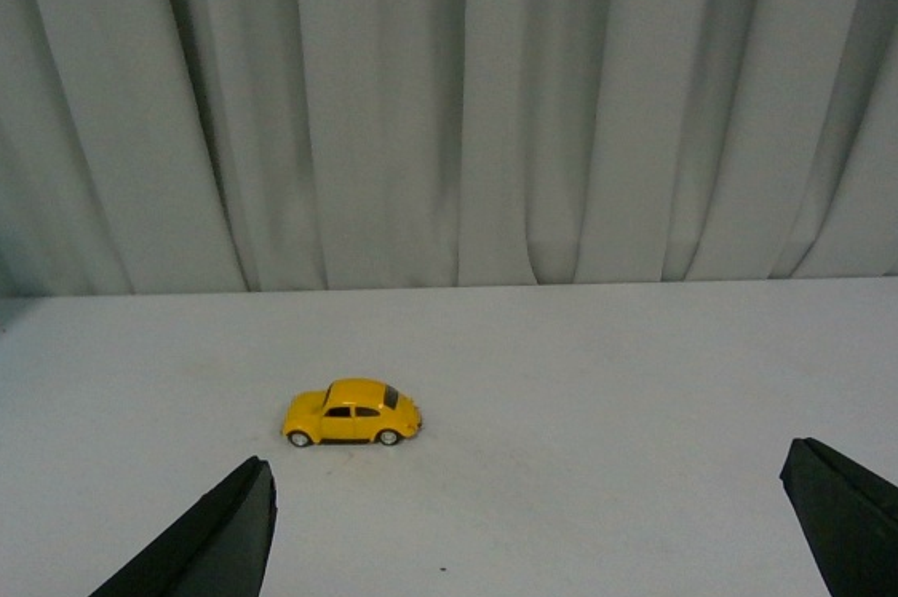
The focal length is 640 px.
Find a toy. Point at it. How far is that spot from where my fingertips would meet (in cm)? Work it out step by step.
Where the fingertips would meet: pixel (501, 461), depth ~ 10.0 cm
Toy: pixel (360, 407), depth ~ 45.4 cm
Forward = object depth - fingertip depth = 45.4 - 10.0 = 35.4 cm
Right of the fingertips ~ -7.3 cm
Down from the fingertips ~ 4.1 cm
Distance = sqrt(forward**2 + right**2 + down**2) = sqrt(35.4**2 + (-7.3)**2 + 4.1**2) = 36.4 cm
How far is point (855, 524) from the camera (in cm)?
8.4
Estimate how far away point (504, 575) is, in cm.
38.3
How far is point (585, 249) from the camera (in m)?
0.65
